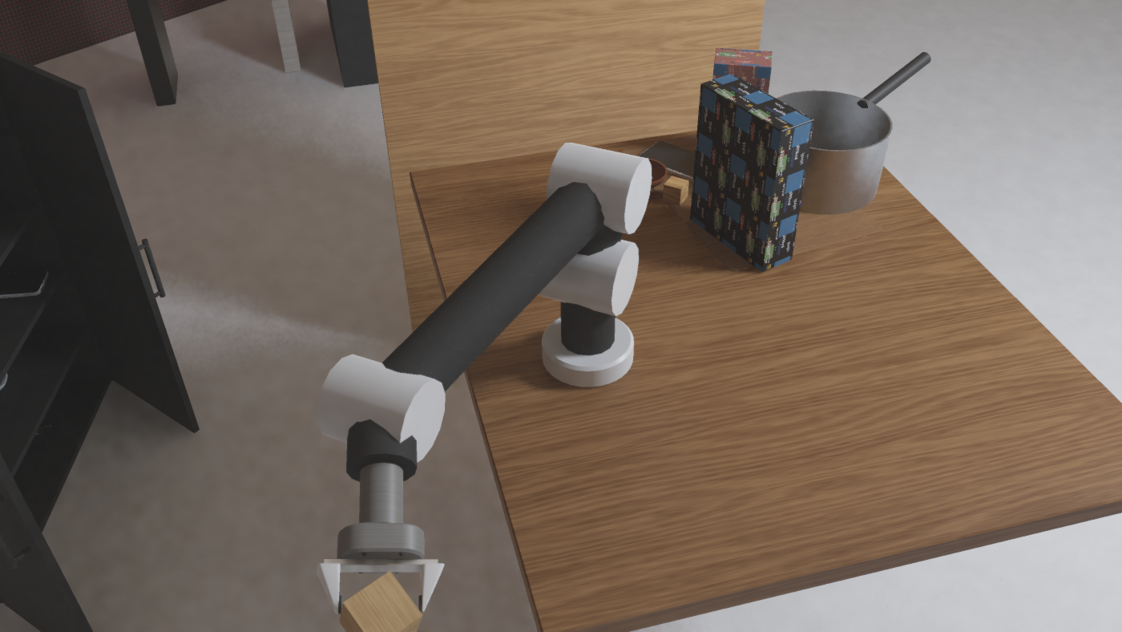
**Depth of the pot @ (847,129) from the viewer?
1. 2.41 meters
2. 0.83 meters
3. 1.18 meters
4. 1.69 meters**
4. 1.69 meters

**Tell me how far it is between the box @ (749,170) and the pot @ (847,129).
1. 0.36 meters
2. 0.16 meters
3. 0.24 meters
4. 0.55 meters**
1. 0.36 meters

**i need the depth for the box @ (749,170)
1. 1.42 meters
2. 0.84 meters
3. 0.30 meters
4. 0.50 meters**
1. 1.42 meters

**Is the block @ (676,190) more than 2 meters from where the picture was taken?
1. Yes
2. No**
2. No

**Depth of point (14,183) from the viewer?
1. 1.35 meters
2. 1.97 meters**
2. 1.97 meters

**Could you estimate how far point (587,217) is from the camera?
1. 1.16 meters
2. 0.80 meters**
1. 1.16 meters

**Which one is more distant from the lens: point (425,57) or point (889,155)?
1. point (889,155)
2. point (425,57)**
1. point (889,155)

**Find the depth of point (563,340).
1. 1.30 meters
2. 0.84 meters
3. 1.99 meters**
1. 1.30 meters

